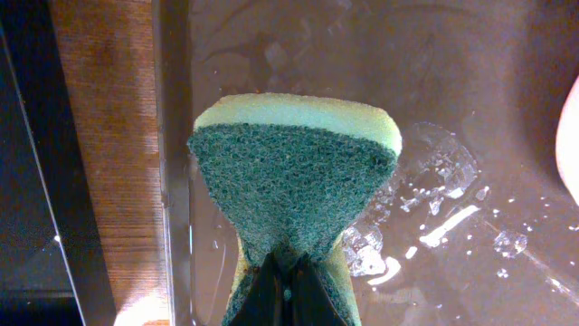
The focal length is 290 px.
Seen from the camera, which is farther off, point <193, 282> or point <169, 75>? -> point <193, 282>
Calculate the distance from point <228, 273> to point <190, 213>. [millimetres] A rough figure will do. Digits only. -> 57
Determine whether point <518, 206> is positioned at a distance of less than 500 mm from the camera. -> yep
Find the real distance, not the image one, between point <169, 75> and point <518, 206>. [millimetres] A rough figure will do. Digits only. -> 257
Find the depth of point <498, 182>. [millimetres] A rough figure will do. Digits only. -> 207
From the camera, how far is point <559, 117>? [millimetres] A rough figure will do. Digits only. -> 192
